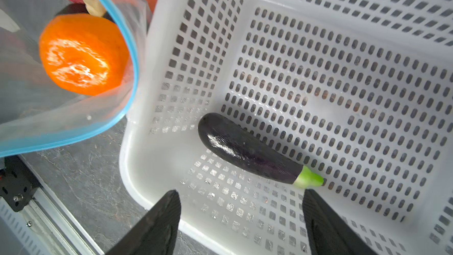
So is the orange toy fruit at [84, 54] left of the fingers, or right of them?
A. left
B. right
A

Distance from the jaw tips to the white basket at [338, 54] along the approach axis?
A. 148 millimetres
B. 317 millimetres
A

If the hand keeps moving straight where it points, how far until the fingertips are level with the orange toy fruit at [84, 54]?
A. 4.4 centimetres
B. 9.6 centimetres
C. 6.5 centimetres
C

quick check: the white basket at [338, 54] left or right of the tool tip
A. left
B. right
B

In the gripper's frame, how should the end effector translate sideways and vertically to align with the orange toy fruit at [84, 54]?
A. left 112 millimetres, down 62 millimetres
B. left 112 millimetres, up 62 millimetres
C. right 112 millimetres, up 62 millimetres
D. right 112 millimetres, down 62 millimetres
B

